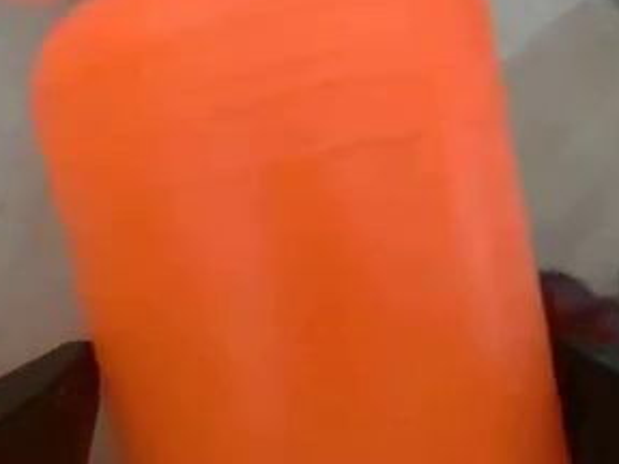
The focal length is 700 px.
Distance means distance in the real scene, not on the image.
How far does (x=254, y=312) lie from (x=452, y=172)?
31 mm

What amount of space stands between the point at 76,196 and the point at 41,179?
0.126 feet

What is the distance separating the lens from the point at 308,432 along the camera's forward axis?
0.089 m

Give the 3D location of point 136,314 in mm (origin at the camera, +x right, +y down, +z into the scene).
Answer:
(-24, 11, 94)

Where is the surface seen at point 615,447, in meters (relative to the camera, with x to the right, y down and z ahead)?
(0.039, 0.028, 0.092)

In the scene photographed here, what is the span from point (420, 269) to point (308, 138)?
0.022 metres

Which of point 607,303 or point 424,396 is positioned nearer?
point 424,396

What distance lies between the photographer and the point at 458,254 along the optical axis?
92 millimetres

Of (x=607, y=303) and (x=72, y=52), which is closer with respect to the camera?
(x=72, y=52)

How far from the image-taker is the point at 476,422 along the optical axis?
92 millimetres

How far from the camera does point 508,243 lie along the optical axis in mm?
97

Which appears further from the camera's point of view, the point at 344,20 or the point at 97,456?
the point at 97,456

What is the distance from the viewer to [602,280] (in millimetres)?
165

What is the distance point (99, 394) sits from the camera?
0.110 metres

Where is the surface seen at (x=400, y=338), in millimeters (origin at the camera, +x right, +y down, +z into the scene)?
(11, 14, 89)

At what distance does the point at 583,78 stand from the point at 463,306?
93 millimetres

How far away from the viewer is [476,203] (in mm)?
94

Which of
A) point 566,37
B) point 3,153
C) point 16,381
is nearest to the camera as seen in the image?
point 16,381

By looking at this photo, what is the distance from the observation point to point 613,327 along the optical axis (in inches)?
5.50

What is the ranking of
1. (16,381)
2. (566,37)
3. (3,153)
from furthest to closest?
(566,37) > (3,153) > (16,381)

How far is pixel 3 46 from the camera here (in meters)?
0.128
